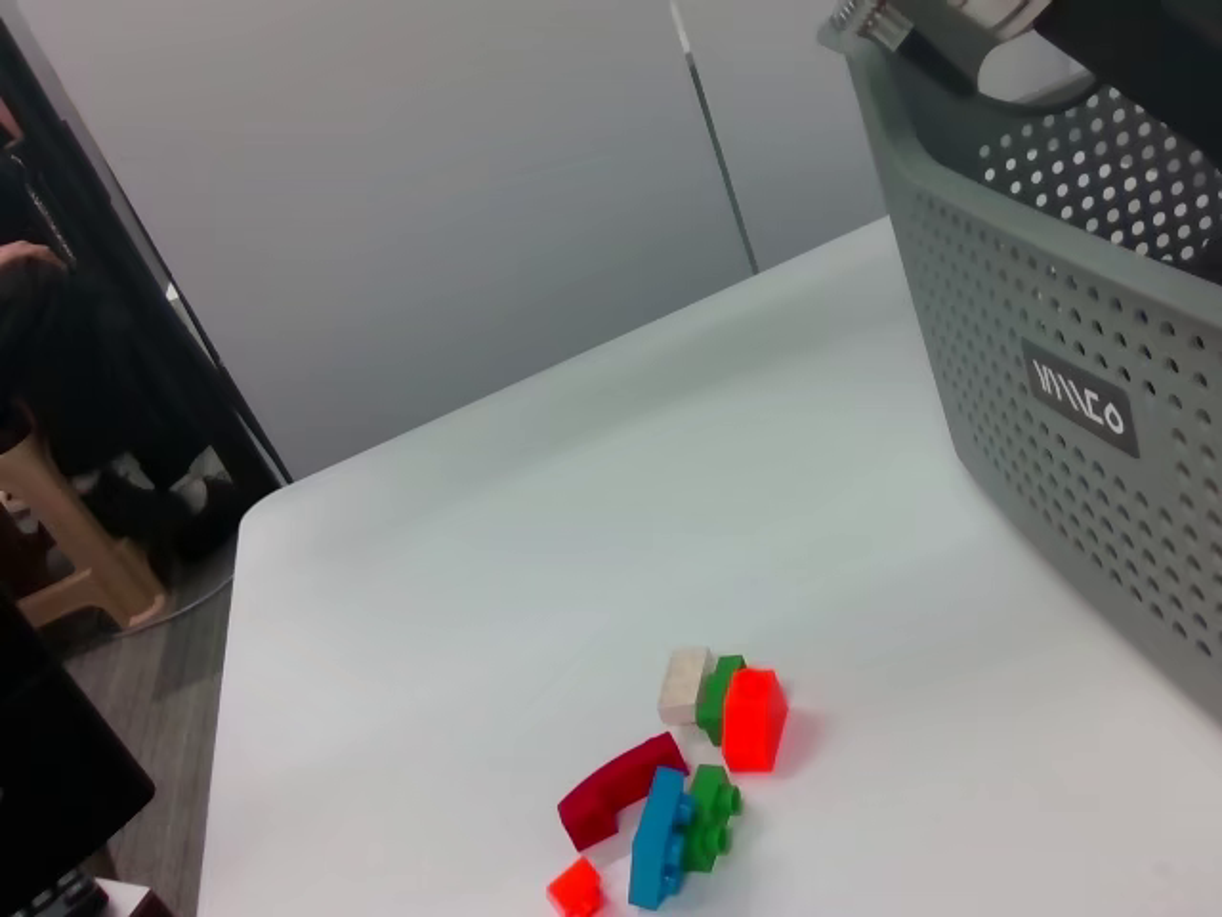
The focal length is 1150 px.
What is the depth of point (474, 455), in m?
0.695
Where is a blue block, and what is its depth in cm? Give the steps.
Pixel: (655, 879)
Opposite edges: (636, 834), (683, 842)
Size in the image = √((683 − 636)² + (842 − 834)²) = 48 px
Real size ≈ 1.5 cm
Depth = focal length × real size ÷ size in the image = 1150 × 1.5 ÷ 48 = 35.9 cm
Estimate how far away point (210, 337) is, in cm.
88.9
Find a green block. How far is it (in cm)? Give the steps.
Pixel: (711, 707)
Opposite edges: (706, 733), (729, 656)
Size in the image = √((729 − 706)² + (733 − 656)²) = 80 px
Real size ≈ 3.1 cm
Depth = focal length × real size ÷ size in the image = 1150 × 3.1 ÷ 80 = 44.6 cm
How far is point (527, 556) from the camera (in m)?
0.578
